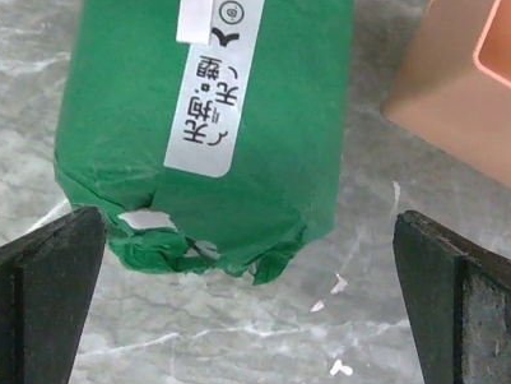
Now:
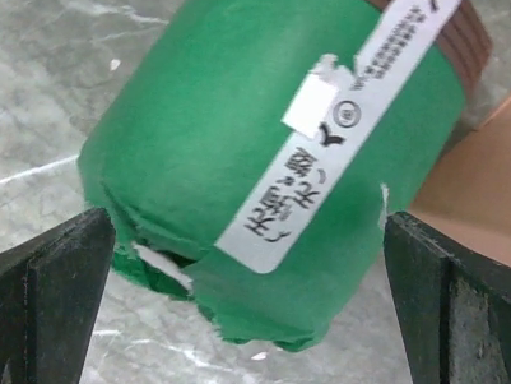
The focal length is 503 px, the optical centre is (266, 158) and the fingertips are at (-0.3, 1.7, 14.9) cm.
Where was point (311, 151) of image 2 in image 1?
[213, 55]
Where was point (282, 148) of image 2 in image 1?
[187, 62]
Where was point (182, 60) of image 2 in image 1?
[86, 40]
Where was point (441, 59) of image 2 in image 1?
out of view
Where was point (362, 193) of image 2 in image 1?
[281, 74]
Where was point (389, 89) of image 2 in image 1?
out of view
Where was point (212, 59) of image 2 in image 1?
[103, 24]
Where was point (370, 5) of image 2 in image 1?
out of view
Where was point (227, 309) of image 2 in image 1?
[226, 239]
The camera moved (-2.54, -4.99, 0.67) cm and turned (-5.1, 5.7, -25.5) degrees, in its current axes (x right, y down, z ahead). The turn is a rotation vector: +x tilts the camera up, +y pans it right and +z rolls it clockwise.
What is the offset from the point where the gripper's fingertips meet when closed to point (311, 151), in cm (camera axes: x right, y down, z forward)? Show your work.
Same point in image 1: (213, 55)
Lens distortion: small
Without the rotation = (213, 55) rotated by (5.1, -5.7, 25.5) degrees = (223, -17)
Shift in y = -17 − 151 = -168 px
Pixels from centre = -17 − 158 = -175 px
Depth = (focal length × move down − pixels from centre × move ahead) ÷ shift = (503 × (-4.99) − (-175) × 0.67) ÷ (-168) = (-2509.97 − (-117.25)) ÷ (-168) = -2392.72 ÷ (-168) = 14.2 cm
Right of the camera = (x − centre x) × depth ÷ focal length = (311 − 266) × 14.2 ÷ 503 = 1.3 cm
Down from the camera = (y − centre y) × depth ÷ focal length = (151 − 158) × 14.2 ÷ 503 = -0.2 cm
From the fingertips = (right, down, depth) − fingertips = (1.3, -0.2, 14.2) − (-0.3, 1.7, 14.9) = (1.6, -1.9, -0.7) cm
Between the fingers? maybe
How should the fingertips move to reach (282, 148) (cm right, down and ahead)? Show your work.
Same point in image 1: (187, 62)
Lens distortion: small
Without the rotation = (187, 62) rotated by (5.1, -5.7, 25.5) degrees = (195, -23)
Shift in y = -23 − 148 = -171 px
Pixels from centre = -23 − 158 = -181 px
Depth = (focal length × move down − pixels from centre × move ahead) ÷ shift = (503 × (-4.99) − (-181) × 0.67) ÷ (-171) = (-2509.97 − (-121.27)) ÷ (-171) = -2388.7 ÷ (-171) = 14.0 cm
Right of the camera = (x − centre x) × depth ÷ focal length = (282 − 266) × 14.0 ÷ 503 = 0.4 cm
Down from the camera = (y − centre y) × depth ÷ focal length = (148 − 158) × 14.0 ÷ 503 = -0.3 cm
From the fingertips = (right, down, depth) − fingertips = (0.4, -0.3, 14.0) − (-0.3, 1.7, 14.9) = (0.7, -2.0, -0.9) cm
Between the fingers? no
